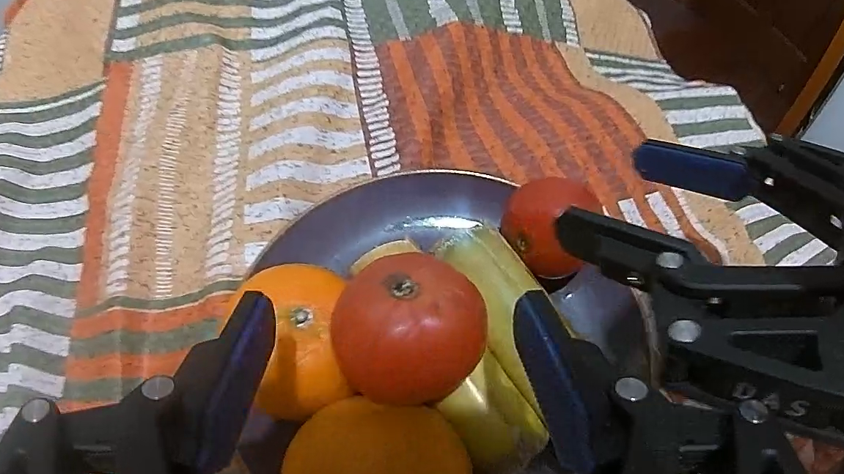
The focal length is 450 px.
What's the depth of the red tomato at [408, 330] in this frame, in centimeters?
About 12.3 cm from the camera.
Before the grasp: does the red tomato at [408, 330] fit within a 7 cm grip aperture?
yes
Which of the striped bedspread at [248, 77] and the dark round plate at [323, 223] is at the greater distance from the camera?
The striped bedspread is farther.
